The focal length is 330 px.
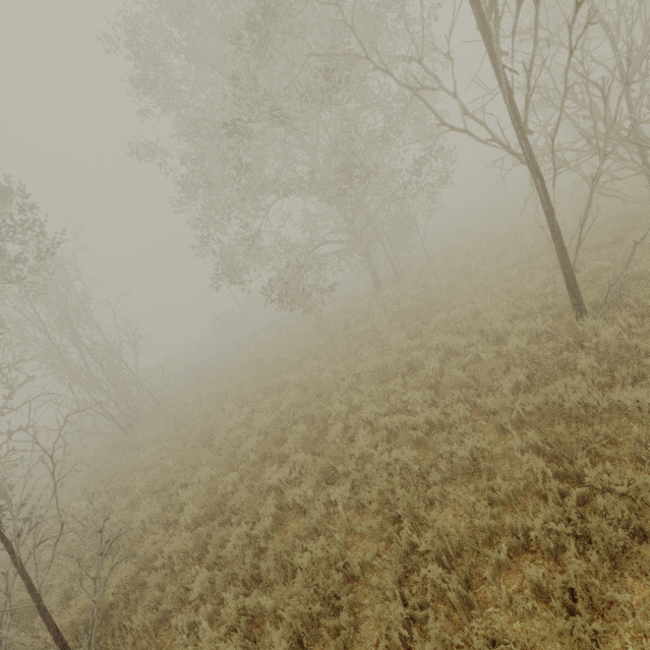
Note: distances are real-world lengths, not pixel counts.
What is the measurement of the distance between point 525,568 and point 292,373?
8.68m

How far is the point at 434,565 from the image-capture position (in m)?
3.54

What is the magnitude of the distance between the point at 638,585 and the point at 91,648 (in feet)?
24.5

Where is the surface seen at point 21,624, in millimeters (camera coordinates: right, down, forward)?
(-5898, 5818, 6301)

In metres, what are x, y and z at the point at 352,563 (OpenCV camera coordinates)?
(0.36, 3.14, 4.29)

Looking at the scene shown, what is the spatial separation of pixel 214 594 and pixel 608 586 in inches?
195

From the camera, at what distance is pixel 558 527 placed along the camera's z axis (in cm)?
337

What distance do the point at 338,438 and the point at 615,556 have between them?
15.1 ft

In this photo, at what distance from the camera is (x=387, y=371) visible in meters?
8.66

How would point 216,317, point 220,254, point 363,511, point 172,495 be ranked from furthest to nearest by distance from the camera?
point 216,317
point 220,254
point 172,495
point 363,511

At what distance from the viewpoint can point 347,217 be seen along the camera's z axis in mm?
16233

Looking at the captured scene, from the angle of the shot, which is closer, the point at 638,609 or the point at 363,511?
the point at 638,609

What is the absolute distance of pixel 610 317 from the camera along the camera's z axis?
6205 millimetres

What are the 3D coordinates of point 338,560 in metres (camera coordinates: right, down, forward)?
(0.18, 3.31, 4.55)

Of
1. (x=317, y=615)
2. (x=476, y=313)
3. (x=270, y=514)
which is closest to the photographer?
(x=317, y=615)

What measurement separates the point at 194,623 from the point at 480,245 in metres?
15.4

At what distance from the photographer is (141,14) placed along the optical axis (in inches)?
498

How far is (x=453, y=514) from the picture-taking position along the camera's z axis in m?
4.47

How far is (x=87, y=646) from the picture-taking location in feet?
15.7

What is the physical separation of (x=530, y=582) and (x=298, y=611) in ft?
8.36

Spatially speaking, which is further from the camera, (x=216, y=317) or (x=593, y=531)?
(x=216, y=317)

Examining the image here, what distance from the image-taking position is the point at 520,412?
16.7ft

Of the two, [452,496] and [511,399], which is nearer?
[452,496]
